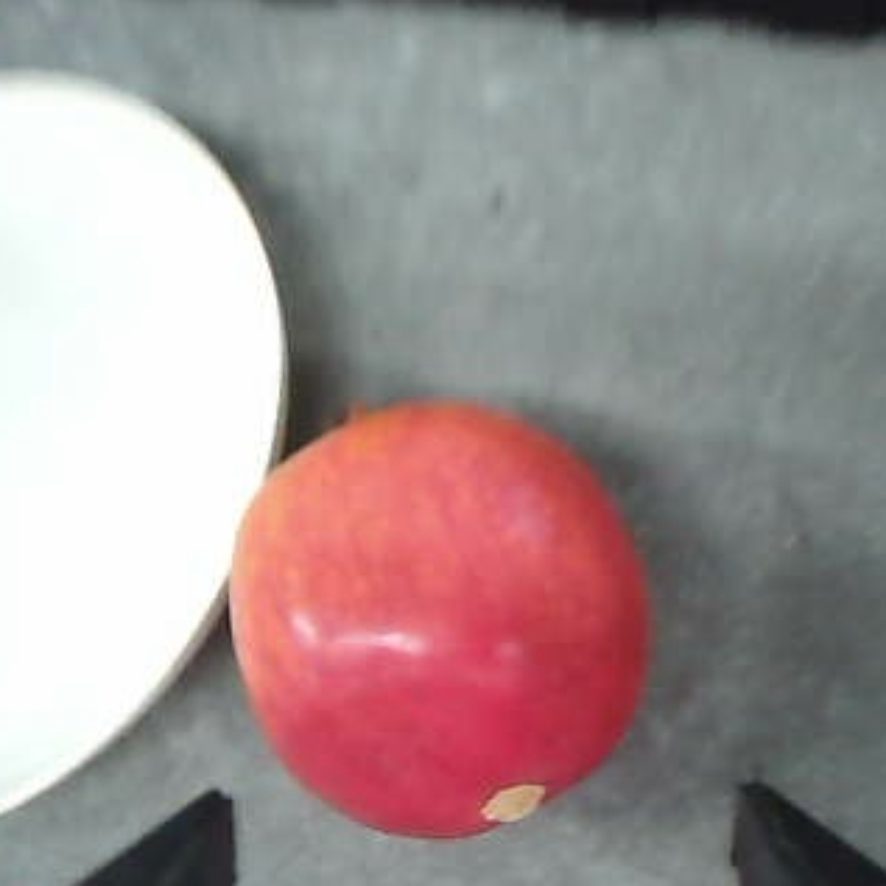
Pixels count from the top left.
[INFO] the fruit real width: 7.3 cm
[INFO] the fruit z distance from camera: 20.3 cm
